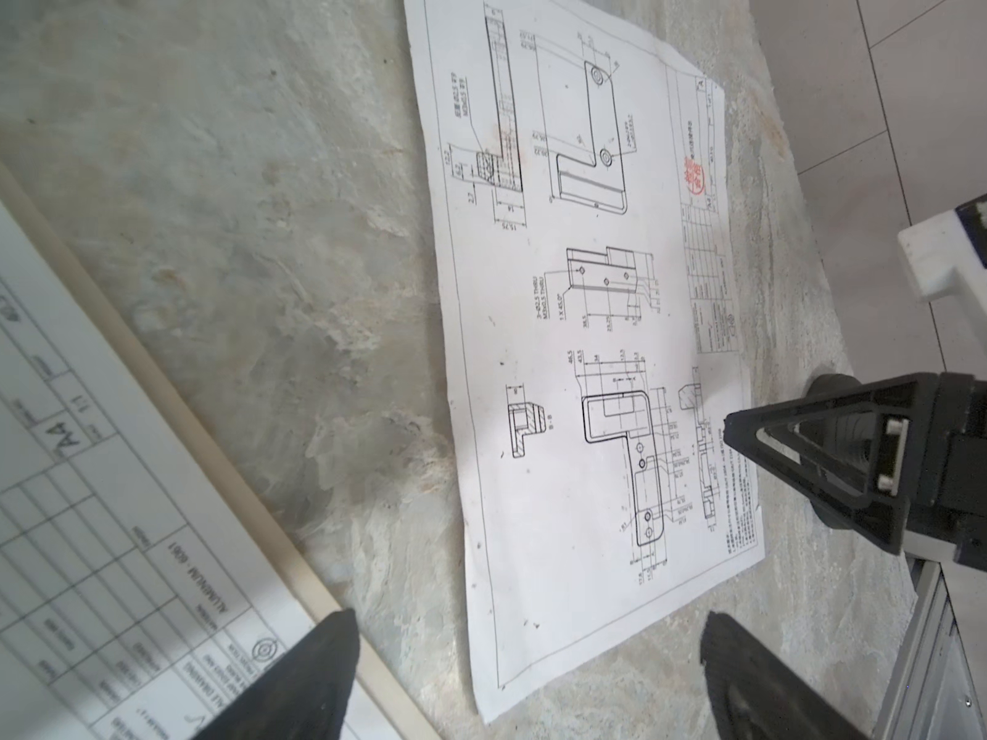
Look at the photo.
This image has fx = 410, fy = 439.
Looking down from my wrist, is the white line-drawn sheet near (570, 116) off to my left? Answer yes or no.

no

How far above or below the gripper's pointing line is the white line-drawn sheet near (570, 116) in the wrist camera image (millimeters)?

up: 110mm

